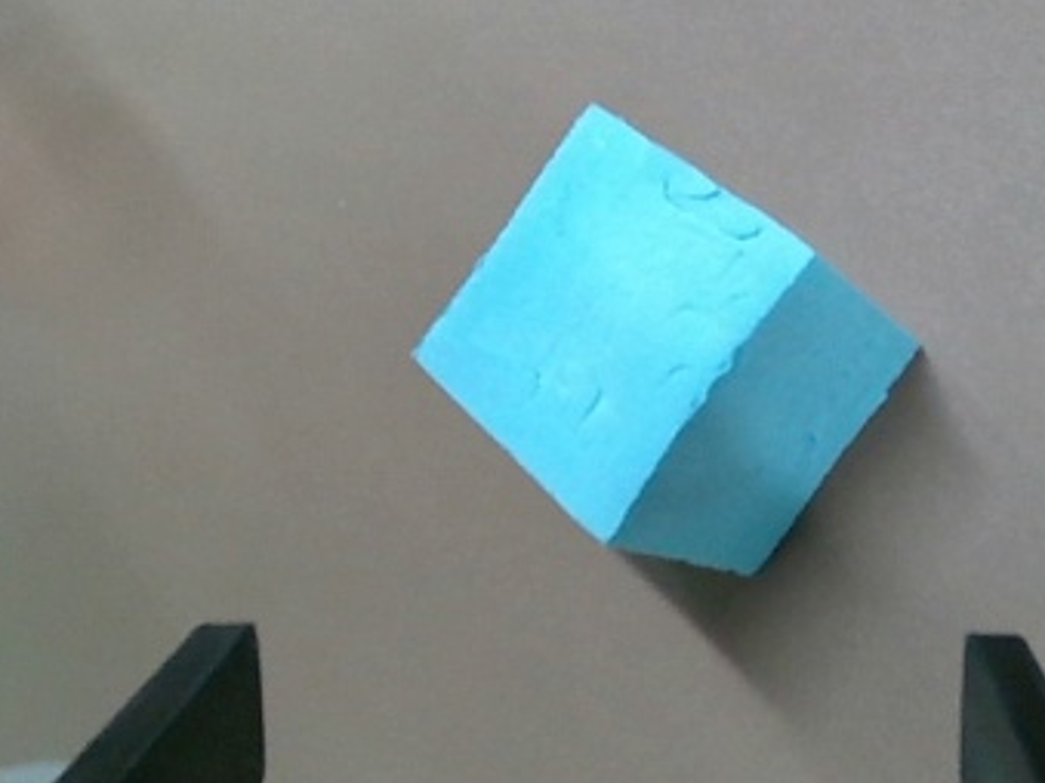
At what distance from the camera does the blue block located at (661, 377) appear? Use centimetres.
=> 21 cm.
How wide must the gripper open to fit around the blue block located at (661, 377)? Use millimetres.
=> 84 mm.
